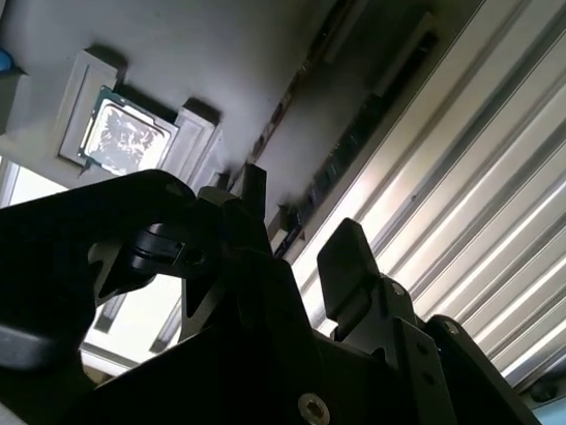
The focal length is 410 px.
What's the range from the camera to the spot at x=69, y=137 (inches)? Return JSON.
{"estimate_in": 7.5}
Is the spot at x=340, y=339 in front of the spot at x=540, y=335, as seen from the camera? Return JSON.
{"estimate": true}
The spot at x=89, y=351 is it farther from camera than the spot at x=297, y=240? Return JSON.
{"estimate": true}
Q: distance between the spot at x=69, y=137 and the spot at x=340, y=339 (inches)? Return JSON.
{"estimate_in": 6.1}
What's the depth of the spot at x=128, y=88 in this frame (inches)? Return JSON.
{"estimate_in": 7.5}
